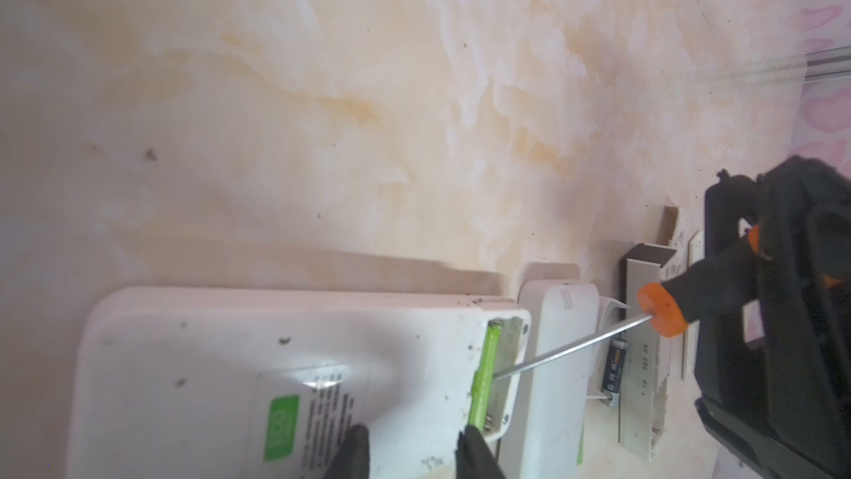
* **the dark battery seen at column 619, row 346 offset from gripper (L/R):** 14.0cm to the right.
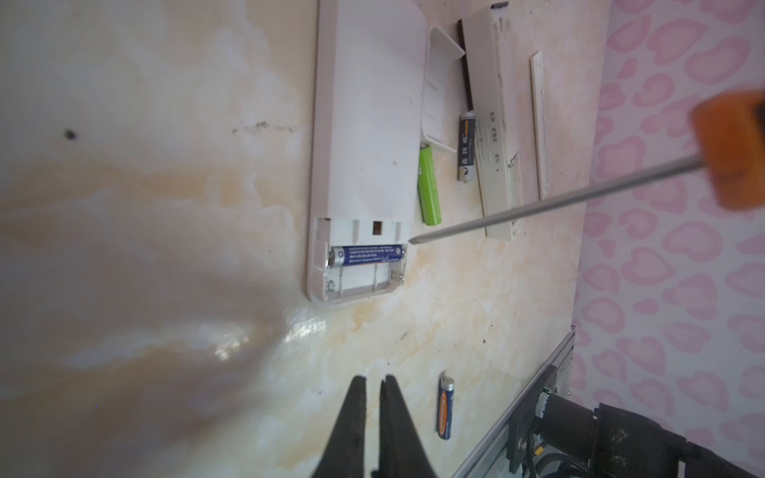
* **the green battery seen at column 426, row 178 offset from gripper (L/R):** 3.3cm to the right.
